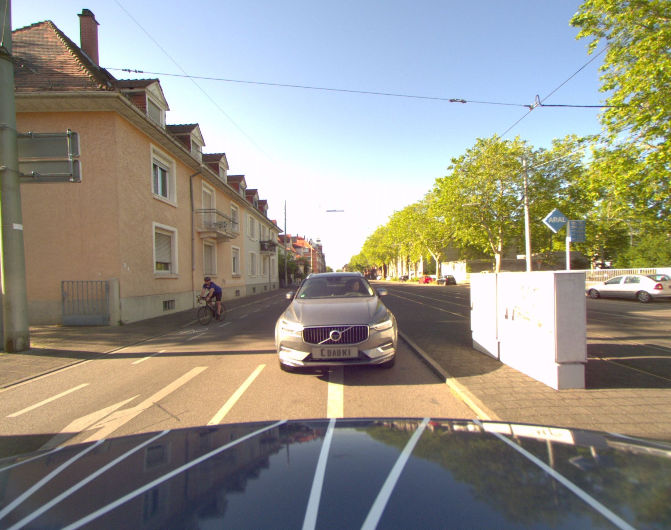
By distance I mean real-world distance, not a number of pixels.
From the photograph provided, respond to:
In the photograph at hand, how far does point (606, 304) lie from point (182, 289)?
2053cm

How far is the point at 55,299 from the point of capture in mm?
9151

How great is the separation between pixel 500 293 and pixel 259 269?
23.9 metres

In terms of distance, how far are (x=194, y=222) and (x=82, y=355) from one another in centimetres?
913

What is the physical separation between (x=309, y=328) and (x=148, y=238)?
9897mm

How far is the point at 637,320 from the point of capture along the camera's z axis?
27.3ft

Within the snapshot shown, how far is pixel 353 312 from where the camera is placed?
4.60 m

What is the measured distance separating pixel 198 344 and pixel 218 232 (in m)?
8.87

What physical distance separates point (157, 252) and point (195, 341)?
5.96m

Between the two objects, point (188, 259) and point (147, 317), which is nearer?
point (147, 317)

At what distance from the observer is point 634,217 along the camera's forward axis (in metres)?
38.5

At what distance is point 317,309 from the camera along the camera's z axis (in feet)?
16.2

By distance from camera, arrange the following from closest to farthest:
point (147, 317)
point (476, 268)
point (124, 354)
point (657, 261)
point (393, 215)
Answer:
point (124, 354) < point (147, 317) < point (657, 261) < point (476, 268) < point (393, 215)

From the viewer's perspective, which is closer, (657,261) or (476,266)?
(657,261)

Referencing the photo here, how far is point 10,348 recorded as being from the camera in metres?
5.65

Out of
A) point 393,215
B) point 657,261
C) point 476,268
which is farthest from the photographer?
point 393,215

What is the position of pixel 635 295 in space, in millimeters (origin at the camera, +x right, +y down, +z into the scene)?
(15312, 1606, 14206)

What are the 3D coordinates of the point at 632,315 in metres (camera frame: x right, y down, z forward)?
(10.23, 1.74, 9.55)

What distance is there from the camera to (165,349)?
690 centimetres

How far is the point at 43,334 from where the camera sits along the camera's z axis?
8.32 m

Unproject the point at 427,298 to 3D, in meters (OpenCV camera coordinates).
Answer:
(5.90, 2.14, 17.74)

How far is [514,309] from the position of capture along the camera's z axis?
393 cm

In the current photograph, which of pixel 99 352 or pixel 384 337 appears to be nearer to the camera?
pixel 384 337
